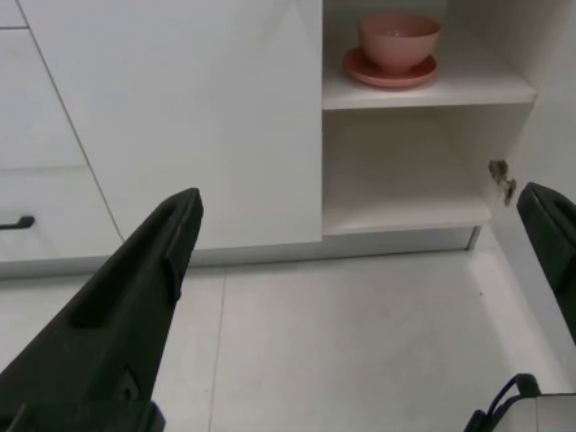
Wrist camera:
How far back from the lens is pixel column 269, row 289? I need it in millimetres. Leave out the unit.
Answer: 920
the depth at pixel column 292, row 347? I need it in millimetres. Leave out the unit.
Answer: 817
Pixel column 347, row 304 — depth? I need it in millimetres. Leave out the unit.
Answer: 878
